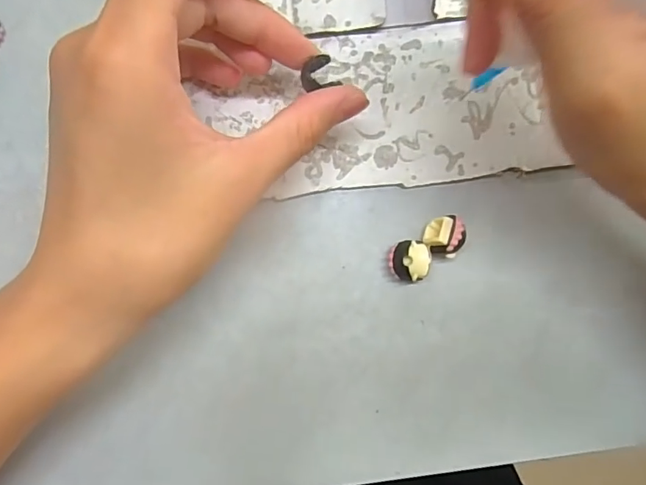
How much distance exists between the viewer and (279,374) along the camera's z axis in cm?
20.1

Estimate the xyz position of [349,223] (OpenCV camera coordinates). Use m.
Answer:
(0.011, -0.008, 0.206)

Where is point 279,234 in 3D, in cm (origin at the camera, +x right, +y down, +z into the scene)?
(-1.8, -0.3, 20.0)

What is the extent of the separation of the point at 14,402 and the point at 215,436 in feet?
0.268

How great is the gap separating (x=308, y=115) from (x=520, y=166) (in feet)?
0.324

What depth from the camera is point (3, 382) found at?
0.137 meters

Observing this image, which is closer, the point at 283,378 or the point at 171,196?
the point at 171,196

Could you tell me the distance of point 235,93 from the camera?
0.198 m

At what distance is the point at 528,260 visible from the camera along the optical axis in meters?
0.214

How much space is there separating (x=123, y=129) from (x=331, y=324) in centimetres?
11.5

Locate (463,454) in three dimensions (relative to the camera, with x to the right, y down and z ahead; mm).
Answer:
(58, 88, 209)

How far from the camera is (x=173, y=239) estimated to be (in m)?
0.141

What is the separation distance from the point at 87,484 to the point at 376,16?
22.1 centimetres

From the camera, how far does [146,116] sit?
127 millimetres

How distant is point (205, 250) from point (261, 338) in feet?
0.210

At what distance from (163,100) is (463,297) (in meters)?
0.144

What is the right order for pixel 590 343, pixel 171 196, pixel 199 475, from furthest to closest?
pixel 590 343 > pixel 199 475 > pixel 171 196

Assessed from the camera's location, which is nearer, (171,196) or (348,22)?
(171,196)

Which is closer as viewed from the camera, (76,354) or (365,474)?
(76,354)

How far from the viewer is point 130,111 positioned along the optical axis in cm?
12.4

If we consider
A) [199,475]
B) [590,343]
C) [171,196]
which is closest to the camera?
[171,196]

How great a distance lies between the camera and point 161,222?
138 millimetres

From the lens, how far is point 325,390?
7.99 inches
